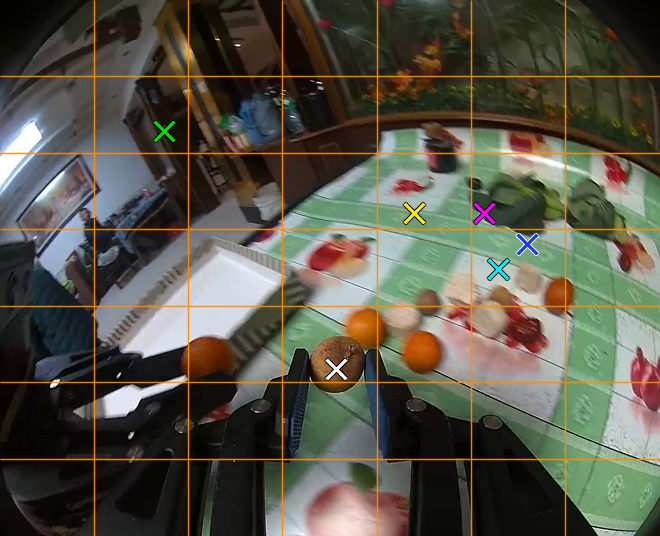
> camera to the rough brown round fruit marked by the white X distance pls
Roughly 11.0 cm.
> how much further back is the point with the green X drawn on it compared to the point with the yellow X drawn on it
Roughly 207.4 cm.
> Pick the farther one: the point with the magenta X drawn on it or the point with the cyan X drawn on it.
The point with the magenta X drawn on it.
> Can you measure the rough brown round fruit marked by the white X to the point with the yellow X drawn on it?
Roughly 28.5 cm.
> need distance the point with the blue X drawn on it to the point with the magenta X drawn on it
Roughly 7.9 cm.
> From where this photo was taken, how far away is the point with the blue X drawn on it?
Roughly 22.5 cm.
